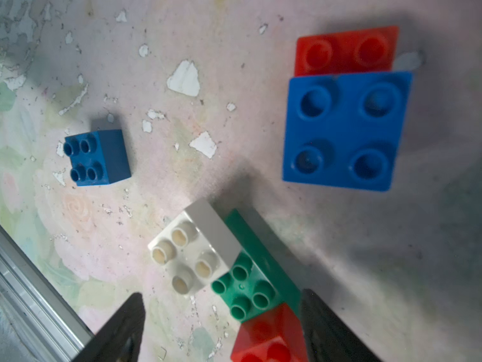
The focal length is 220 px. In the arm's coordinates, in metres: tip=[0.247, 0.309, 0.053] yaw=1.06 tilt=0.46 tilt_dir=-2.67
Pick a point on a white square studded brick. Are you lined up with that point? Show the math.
White square studded brick: at (195, 248)
Going straight down, the gripper lands at: (231, 272)
Offset right in the picture ≈ -0.015 m
Offset up in the picture ≈ 0.017 m
Picture right, in the arm's axes = (cos(yaw), sin(yaw)) = (cos(1.06), sin(1.06)) = (0.489, 0.872)
Picture up, in the arm's axes = (-sin(yaw), cos(yaw)) = (-0.872, 0.489)
Move = offset right * picture right + offset up * picture up = -0.015 * (0.489, 0.872) + 0.017 * (-0.872, 0.489) = (-0.022, -0.005) m
Goal = tip + move = (0.247, 0.309) + (-0.022, -0.005) = (0.225, 0.304) m
Distance to move = sqrt((-0.022)^2 + (-0.005)^2) = 0.023 m
Lined up (within 0.02 m)? 0.023 >= 0.02, so no
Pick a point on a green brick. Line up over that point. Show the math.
Green brick: at (257, 285)
Going straight down, the gripper lands at: (231, 272)
Offset right in the picture ≈ 0.012 m
Offset up in the picture ≈ -0.006 m
Picture right, in the arm's axes = (cos(yaw), sin(yaw)) = (cos(1.06), sin(1.06)) = (0.489, 0.872)
Picture up, in the arm's axes = (-sin(yaw), cos(yaw)) = (-0.872, 0.489)
Move = offset right * picture right + offset up * picture up = 0.012 * (0.489, 0.872) + (-0.006) * (-0.872, 0.489) = (0.011, 0.008) m
Goal = tip + move = (0.247, 0.309) + (0.011, 0.008) = (0.258, 0.317) m
Distance to move = sqrt(0.011^2 + 0.008^2) = 0.014 m
Lined up already (within 0.02 m)? 0.014 < 0.02, so yes
